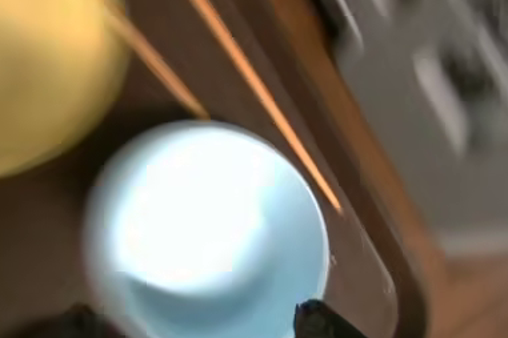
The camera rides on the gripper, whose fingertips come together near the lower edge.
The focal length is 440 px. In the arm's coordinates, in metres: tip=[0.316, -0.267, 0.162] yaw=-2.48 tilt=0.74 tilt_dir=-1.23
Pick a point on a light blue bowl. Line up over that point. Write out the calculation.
Light blue bowl: at (208, 238)
Going straight down, the gripper lands at: (111, 292)
Offset right in the picture ≈ 0.057 m
Offset up in the picture ≈ 0.033 m
Picture right, in the arm's axes = (cos(yaw), sin(yaw)) = (cos(-2.48), sin(-2.48)) = (-0.789, -0.614)
Picture up, in the arm's axes = (-sin(yaw), cos(yaw)) = (0.614, -0.789)
Move = offset right · picture right + offset up · picture up = 0.057 · (-0.789, -0.614) + 0.033 · (0.614, -0.789) = (-0.025, -0.061) m
Goal = tip + move = (0.316, -0.267) + (-0.025, -0.061) = (0.291, -0.328) m
Distance to move = √((-0.025)² + (-0.061)²) = 0.066 m
Already lined up (within 0.02 m)? 0.066 ≥ 0.02, so no
